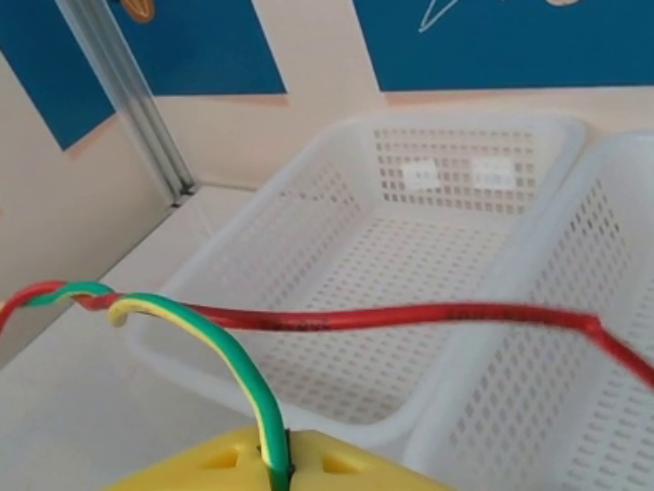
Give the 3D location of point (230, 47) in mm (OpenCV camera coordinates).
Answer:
(-110, -225, 732)

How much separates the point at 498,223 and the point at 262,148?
1.081 ft

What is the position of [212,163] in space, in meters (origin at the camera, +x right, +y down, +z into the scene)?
(-0.161, -0.114, 0.906)

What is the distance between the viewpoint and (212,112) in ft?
2.727

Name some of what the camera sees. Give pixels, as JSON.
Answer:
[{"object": "yellow-green cable", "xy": [230, 362]}, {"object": "red cable", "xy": [411, 315]}]

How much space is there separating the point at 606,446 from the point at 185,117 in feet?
2.130

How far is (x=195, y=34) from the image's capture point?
74.9 cm

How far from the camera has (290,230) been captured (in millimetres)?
630

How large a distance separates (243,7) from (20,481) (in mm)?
511

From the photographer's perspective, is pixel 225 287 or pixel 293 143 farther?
pixel 293 143

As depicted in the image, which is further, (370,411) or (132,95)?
(132,95)

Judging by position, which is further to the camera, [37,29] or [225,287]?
[37,29]

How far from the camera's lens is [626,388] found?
1.484 ft

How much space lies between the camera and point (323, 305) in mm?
616

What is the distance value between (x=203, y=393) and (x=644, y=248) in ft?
1.170

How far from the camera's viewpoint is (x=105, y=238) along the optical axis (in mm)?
894

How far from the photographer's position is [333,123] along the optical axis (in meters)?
0.680

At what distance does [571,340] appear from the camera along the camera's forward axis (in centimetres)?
46.1
